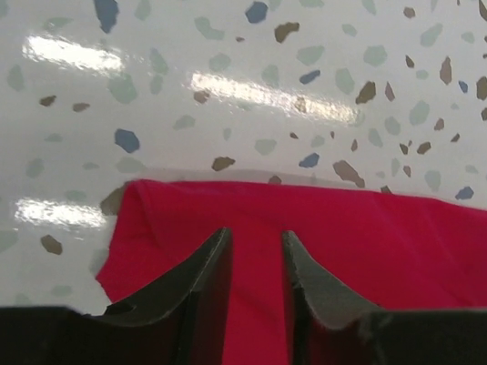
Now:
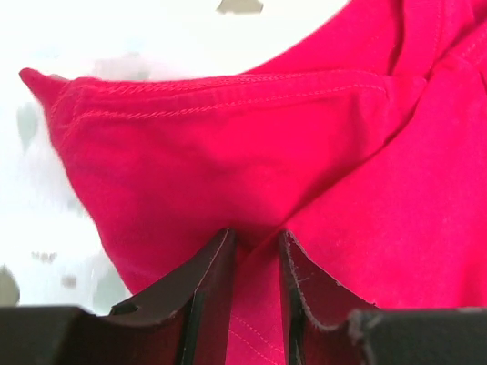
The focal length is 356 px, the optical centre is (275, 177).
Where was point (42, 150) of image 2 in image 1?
out of view
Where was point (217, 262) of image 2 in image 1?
on the gripper
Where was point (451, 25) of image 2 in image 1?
out of view
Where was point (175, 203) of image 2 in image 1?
out of view
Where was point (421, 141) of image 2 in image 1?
out of view
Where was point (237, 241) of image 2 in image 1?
moved
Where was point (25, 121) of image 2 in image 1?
out of view
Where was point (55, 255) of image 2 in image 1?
out of view
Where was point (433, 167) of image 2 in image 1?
out of view
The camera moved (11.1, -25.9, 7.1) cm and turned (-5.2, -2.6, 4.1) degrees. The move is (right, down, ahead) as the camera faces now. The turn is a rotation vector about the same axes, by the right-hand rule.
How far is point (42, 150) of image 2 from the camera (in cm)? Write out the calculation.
Match in image 1: out of view, so can't triangulate
Depth: about 12.5 cm
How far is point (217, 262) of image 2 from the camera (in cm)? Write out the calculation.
Match in image 1: it moves with the camera, so can't triangulate
Depth: about 10.6 cm
